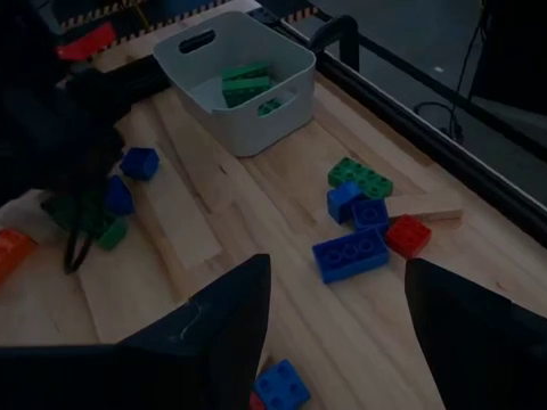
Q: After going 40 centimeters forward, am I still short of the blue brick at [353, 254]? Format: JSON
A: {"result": false}
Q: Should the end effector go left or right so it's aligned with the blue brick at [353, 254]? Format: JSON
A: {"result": "right"}
